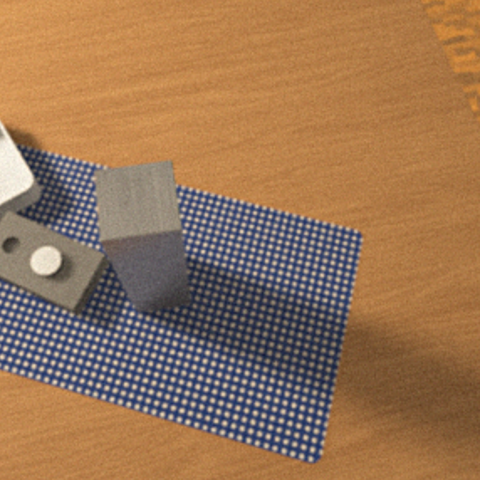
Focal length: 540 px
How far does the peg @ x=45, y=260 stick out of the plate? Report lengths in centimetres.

~0.9 cm.

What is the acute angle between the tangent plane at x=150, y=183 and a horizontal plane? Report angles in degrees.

~0°.

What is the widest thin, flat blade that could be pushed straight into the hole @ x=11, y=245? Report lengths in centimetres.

~1.9 cm.

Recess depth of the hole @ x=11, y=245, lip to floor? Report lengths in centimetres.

~0.7 cm.

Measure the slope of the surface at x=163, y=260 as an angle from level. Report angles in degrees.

~90°.

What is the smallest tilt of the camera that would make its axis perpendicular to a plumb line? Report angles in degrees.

~68°.

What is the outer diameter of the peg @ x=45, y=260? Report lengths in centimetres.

~3.0 cm.

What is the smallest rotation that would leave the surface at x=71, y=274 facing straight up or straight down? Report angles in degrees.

~1°.

